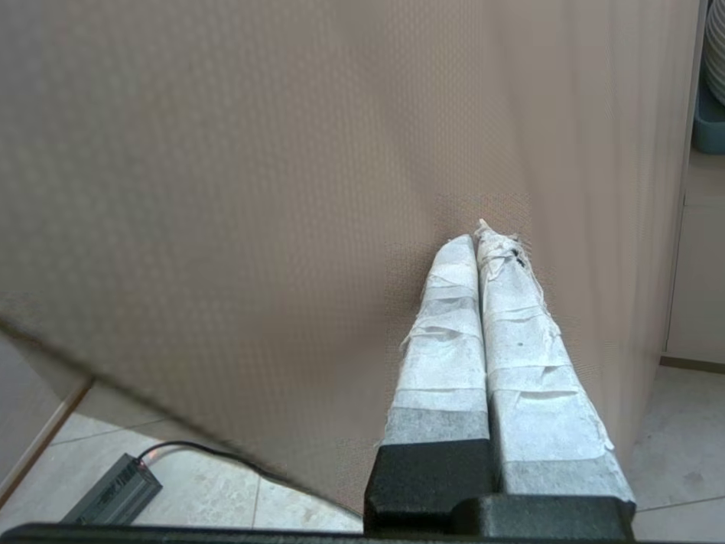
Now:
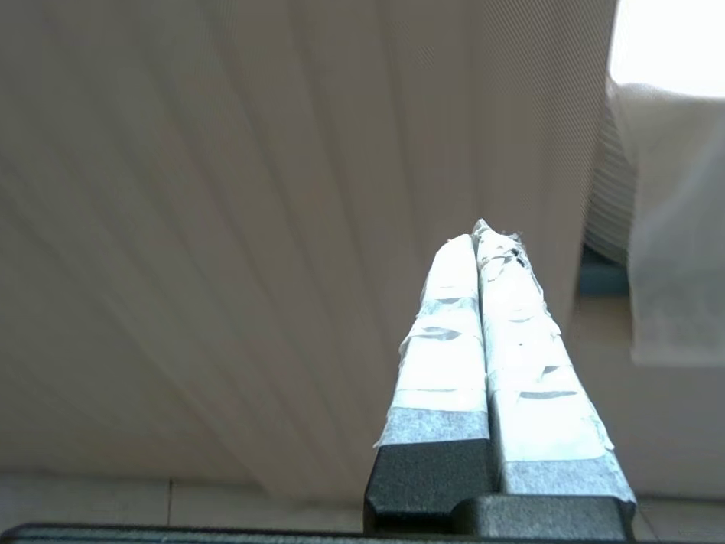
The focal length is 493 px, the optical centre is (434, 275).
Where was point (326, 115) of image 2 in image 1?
out of view
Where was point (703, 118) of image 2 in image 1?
out of view
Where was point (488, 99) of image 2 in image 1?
out of view
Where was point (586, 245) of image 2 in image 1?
[723, 102]
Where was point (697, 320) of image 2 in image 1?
out of view
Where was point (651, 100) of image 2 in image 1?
out of view
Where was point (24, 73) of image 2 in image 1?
out of view
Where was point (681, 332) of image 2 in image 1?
out of view
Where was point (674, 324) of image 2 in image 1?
out of view
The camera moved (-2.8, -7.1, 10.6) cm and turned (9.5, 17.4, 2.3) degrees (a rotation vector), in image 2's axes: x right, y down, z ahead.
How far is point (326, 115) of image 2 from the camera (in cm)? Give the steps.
In image 1: out of view, so can't triangulate
Depth: about 32.3 cm
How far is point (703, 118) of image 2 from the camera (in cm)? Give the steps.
In image 1: out of view, so can't triangulate
Depth: about 39.1 cm
